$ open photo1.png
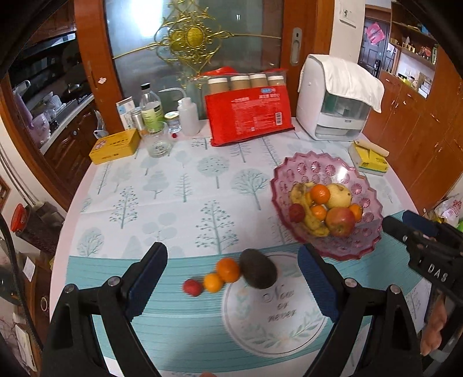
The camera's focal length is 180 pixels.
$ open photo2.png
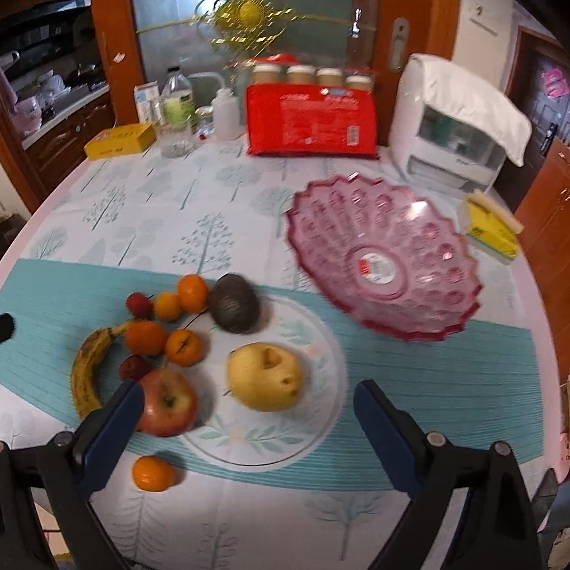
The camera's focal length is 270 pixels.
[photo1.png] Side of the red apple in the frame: right.
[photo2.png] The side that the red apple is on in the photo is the left.
